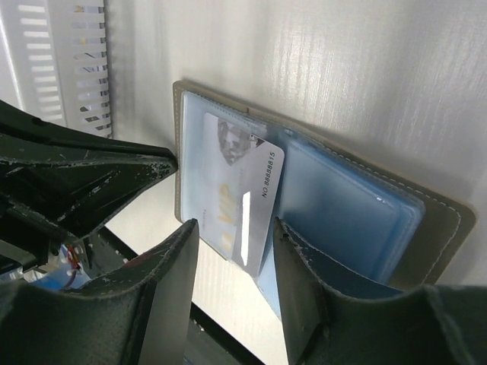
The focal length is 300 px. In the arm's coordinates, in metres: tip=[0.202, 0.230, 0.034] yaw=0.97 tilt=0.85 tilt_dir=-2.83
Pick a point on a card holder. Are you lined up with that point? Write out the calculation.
Card holder: at (393, 231)
Going straight down, the gripper lands at: (252, 216)
Gap right in the picture ≈ 0.069 m
Gap up in the picture ≈ 0.023 m, ignoring height (the point only appears below the landing spot because of the viewpoint)
Picture right, in the arm's axes = (cos(yaw), sin(yaw)) = (cos(0.97), sin(0.97)) = (0.565, 0.825)
Picture up, in the arm's axes = (-sin(yaw), cos(yaw)) = (-0.825, 0.565)
Move = gap right × picture right + gap up × picture up = 0.069 × (0.565, 0.825) + 0.023 × (-0.825, 0.565) = (0.020, 0.070) m
New position = tip + move = (0.202, 0.230) + (0.020, 0.070) = (0.222, 0.300) m
Length of the move = √(0.020² + 0.070²) = 0.073 m
Lined up (within 0.02 m)? 0.073 ≥ 0.02, so no
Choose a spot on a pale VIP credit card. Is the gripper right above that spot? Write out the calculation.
Pale VIP credit card: at (240, 163)
Going straight down, the gripper lands at: (252, 216)
Gap right in the picture ≈ -0.007 m
Gap up in the picture ≈ 0.028 m
Picture right, in the arm's axes = (cos(yaw), sin(yaw)) = (cos(0.97), sin(0.97)) = (0.565, 0.825)
Picture up, in the arm's axes = (-sin(yaw), cos(yaw)) = (-0.825, 0.565)
Move = gap right × picture right + gap up × picture up = -0.007 × (0.565, 0.825) + 0.028 × (-0.825, 0.565) = (-0.027, 0.010) m
New position = tip + move = (0.202, 0.230) + (-0.027, 0.010) = (0.175, 0.240) m
Length of the move = √((-0.027)² + 0.010²) = 0.029 m
Lined up (within 0.02 m)? 0.029 ≥ 0.02, so no
